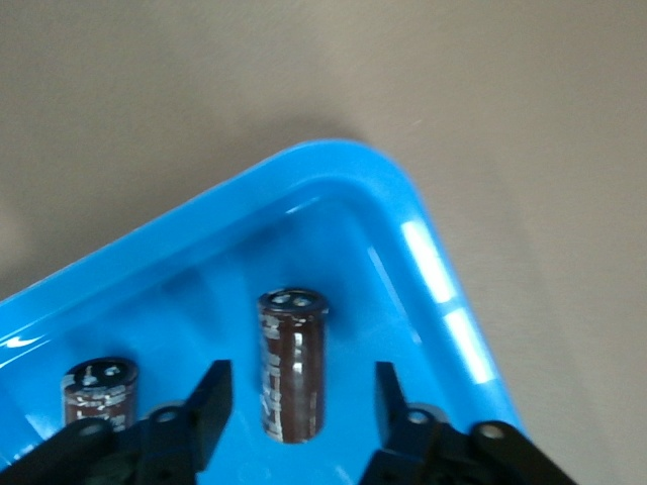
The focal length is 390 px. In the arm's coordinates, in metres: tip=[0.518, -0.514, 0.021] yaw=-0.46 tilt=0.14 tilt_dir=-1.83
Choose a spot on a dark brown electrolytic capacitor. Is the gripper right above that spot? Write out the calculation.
Dark brown electrolytic capacitor: at (293, 364)
Where the gripper would land: (302, 390)
Error right in the image ≈ -0.003 m
Error up in the image ≈ 0.013 m
Image right, in the arm's axes = (cos(yaw), sin(yaw)) = (cos(-0.46), sin(-0.46)) = (0.896, -0.444)
Image up, in the arm's axes = (-sin(yaw), cos(yaw)) = (0.444, 0.896)
Move = error right * image right + error up * image up = -0.003 * (0.896, -0.444) + 0.013 * (0.444, 0.896) = (0.003, 0.013) m
New position = tip + move = (0.518, -0.514) + (0.003, 0.013) = (0.521, -0.501) m
Length of the move = sqrt(0.003^2 + 0.013^2) = 0.013 m
Lined up (within 0.02 m)? 0.013 < 0.02, so yes
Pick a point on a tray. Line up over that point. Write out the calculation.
Tray: at (355, 168)
Where the gripper would land: (302, 390)
Error right in the image ≈ 0.022 m
Error up in the image ≈ 0.093 m
Image right, in the arm's axes = (cos(yaw), sin(yaw)) = (cos(-0.46), sin(-0.46)) = (0.896, -0.444)
Image up, in the arm's axes = (-sin(yaw), cos(yaw)) = (0.444, 0.896)
Move = error right * image right + error up * image up = 0.022 * (0.896, -0.444) + 0.093 * (0.444, 0.896) = (0.061, 0.074) m
New position = tip + move = (0.518, -0.514) + (0.061, 0.074) = (0.579, -0.440) m
Length of the move = sqrt(0.061^2 + 0.074^2) = 0.096 m
Lined up to begin with (within 0.02 m)? 0.096 >= 0.02, so no
